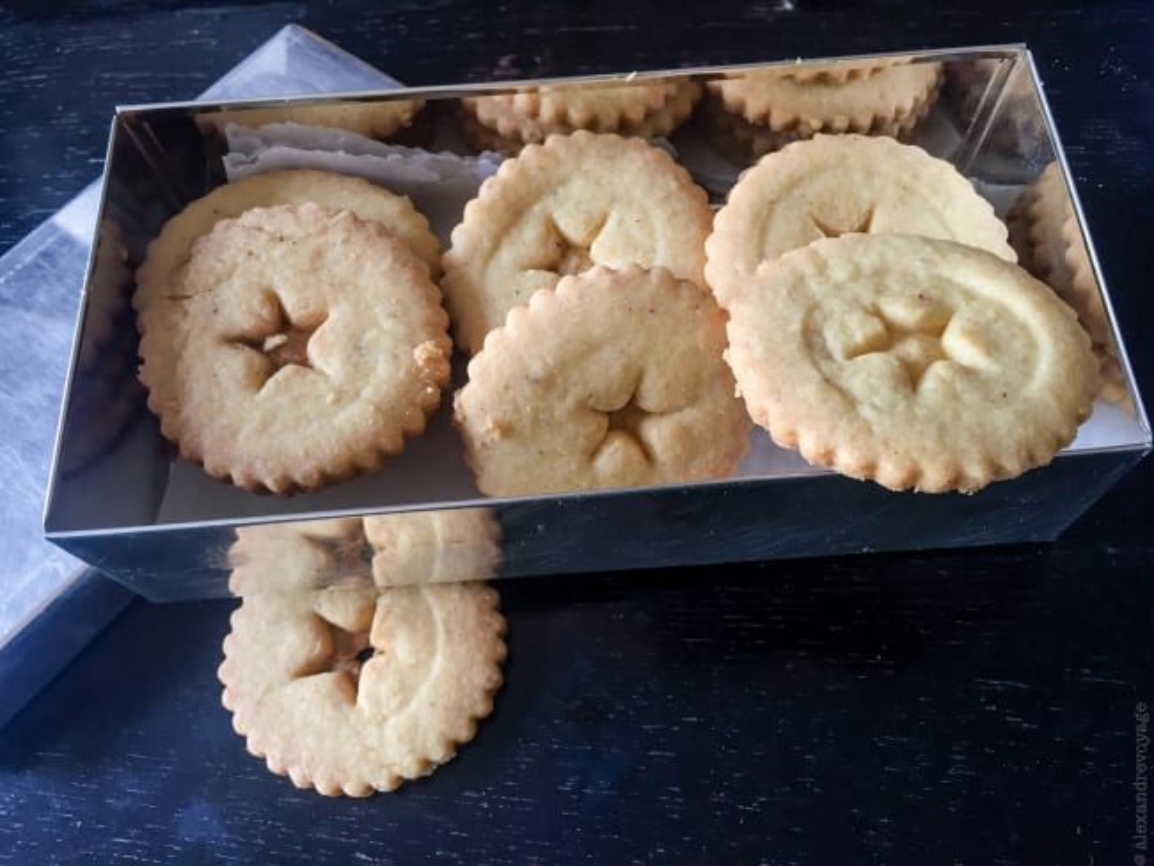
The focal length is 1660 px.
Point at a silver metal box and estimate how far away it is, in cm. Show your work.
Location: (542, 535)
Endpoints: (63, 419), (1128, 366)
Size in pixels = sqrt((1128 - 63)^2 + (419 - 366)^2) = 1066 px
True size: about 20.5 cm
Distance from the camera = focal length * true size / size in pixels = 1660 * 20.5 / 1066 = 31.9 cm
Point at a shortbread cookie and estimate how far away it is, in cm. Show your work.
Location: (909, 362)
Endpoints: (728, 327), (1090, 394)
Size in pixels = sqrt((1090 - 728)^2 + (394 - 327)^2) = 368 px
True size: about 6.6 cm
Distance from the camera = focal length * true size / size in pixels = 1660 * 6.6 / 368 = 29.8 cm
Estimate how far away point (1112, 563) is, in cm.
33.4
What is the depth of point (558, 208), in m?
0.340
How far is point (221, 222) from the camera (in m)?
0.336
